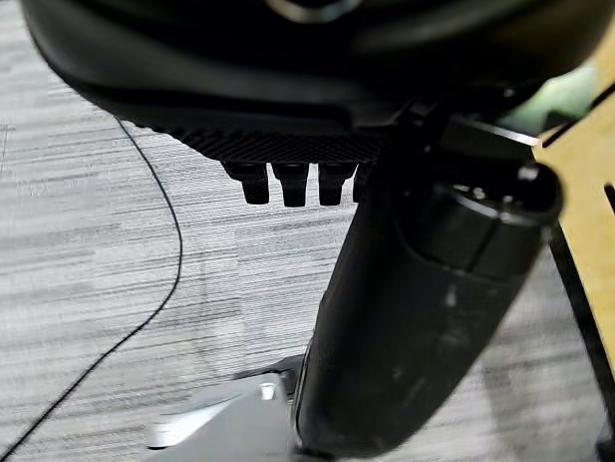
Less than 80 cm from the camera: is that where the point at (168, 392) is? Yes
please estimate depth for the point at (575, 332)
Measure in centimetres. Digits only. 56.4
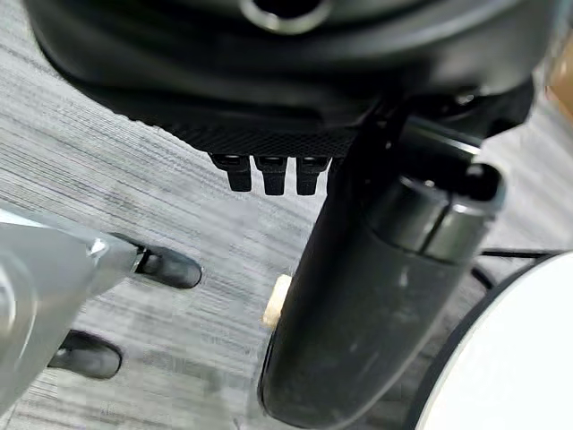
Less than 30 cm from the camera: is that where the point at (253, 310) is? No
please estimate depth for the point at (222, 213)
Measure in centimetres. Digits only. 59.0
